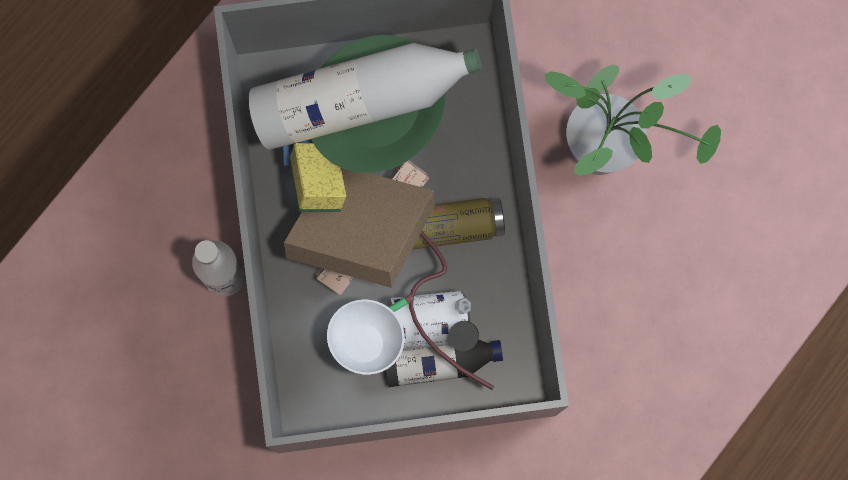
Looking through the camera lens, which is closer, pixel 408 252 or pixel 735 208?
pixel 408 252

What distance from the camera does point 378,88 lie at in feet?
7.557

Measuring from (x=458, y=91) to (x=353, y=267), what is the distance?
0.380 m

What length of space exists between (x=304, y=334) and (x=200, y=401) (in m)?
0.177

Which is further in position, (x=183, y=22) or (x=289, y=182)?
(x=183, y=22)

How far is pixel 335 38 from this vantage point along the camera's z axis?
8.443 feet

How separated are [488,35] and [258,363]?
0.636m

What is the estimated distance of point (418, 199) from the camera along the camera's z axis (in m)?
2.398

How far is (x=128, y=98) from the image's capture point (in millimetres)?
3356

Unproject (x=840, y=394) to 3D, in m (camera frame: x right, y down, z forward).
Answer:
(0.780, 0.289, 3.273)

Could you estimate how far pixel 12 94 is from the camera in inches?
132.12

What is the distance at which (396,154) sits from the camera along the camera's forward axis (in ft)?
7.778

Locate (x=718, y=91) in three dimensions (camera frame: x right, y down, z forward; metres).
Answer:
(0.436, -0.220, 2.587)

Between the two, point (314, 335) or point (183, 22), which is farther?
point (183, 22)

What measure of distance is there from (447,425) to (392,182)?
1.128 feet

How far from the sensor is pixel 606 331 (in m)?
2.528

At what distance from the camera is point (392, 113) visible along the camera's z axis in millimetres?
2329
